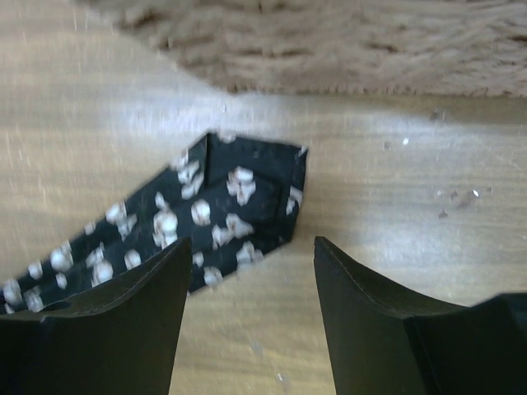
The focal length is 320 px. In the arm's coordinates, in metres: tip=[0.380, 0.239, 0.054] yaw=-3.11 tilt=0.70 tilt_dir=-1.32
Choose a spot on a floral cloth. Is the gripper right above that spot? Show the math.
Floral cloth: at (227, 195)
Where the gripper would land: (266, 222)
Offset right in the image ≈ -0.022 m
Offset up in the image ≈ 0.015 m
Image right, in the arm's axes = (cos(yaw), sin(yaw)) = (cos(-3.11), sin(-3.11)) = (-1.000, -0.032)
Image up, in the arm's axes = (-sin(yaw), cos(yaw)) = (0.032, -1.000)
Move = offset right × image right + offset up × image up = -0.022 × (-1.000, -0.032) + 0.015 × (0.032, -1.000) = (0.022, -0.014) m
Goal = tip + move = (0.380, 0.239) + (0.022, -0.014) = (0.402, 0.225) m
Distance to move = √(0.022² + (-0.014)²) = 0.026 m
Lined up (within 0.02 m)? 0.026 ≥ 0.02, so no
